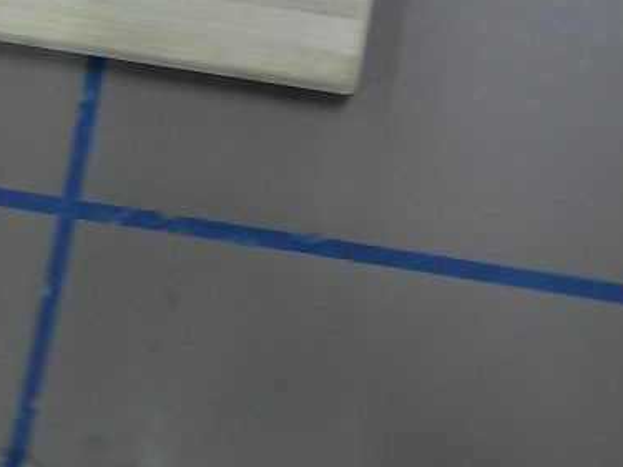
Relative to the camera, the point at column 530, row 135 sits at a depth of 395mm.
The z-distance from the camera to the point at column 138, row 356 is 411mm.
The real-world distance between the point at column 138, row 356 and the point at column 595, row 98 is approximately 274mm.
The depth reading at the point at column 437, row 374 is 396mm.
